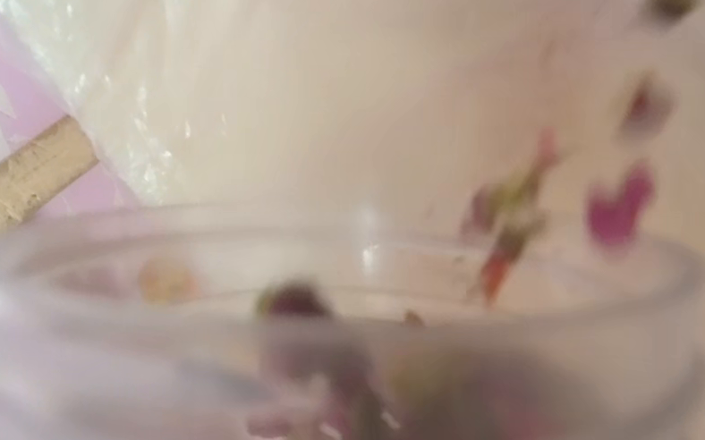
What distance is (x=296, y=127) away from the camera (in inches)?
5.55

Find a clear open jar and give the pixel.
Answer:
(329, 378)

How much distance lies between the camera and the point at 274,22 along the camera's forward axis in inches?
5.41

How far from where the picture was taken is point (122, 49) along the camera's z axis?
12.1 cm

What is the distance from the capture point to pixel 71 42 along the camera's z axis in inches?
4.60

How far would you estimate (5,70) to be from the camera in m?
0.364

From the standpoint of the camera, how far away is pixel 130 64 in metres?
0.123

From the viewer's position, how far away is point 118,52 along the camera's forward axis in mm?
121

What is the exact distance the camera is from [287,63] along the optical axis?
0.140 meters
